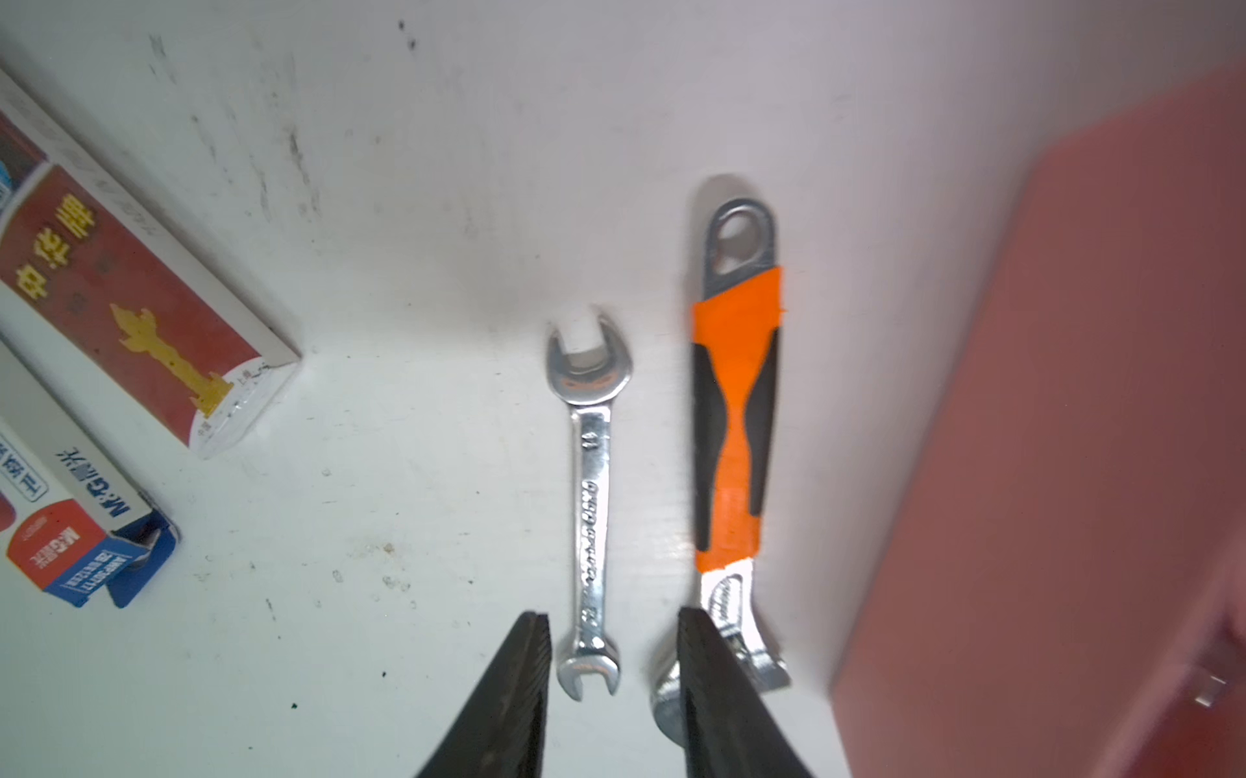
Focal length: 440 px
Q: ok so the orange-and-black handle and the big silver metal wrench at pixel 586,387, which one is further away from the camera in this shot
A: The big silver metal wrench.
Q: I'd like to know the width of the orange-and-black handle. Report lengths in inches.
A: Approx. 1.0 inches.
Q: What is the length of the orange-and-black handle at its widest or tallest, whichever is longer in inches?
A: Approx. 4.5 inches.
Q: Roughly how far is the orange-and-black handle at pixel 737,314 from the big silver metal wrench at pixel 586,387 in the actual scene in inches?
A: Approx. 2.2 inches.
